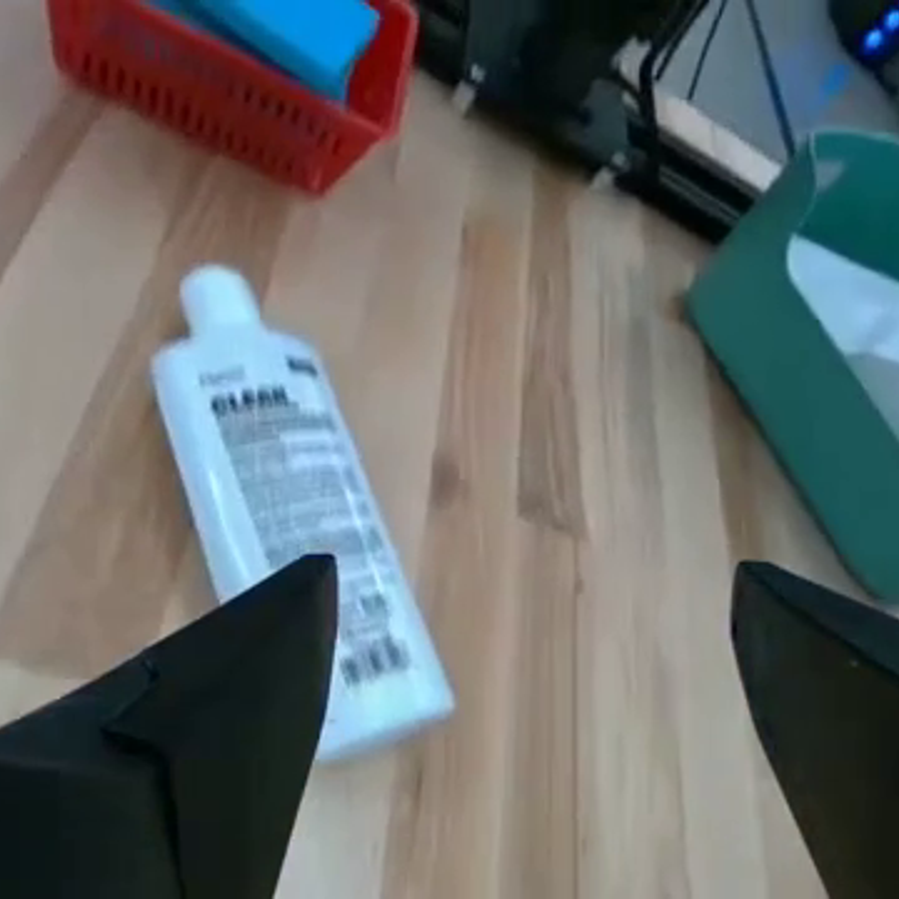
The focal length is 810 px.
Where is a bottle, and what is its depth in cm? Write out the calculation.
Location: (263, 445)
Endpoints: (201, 541), (366, 477)
Apparent size = sqrt((366 - 201)^2 + (541 - 477)^2) = 177 px
True size ≈ 6.2 cm
Depth = focal length * true size / apparent size = 810 * 6.2 / 177 = 28.4 cm
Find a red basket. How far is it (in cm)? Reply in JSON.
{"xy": [163, 66], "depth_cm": 33.6}
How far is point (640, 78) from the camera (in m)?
0.523
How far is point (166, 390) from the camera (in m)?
0.277
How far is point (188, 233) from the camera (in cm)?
34.3
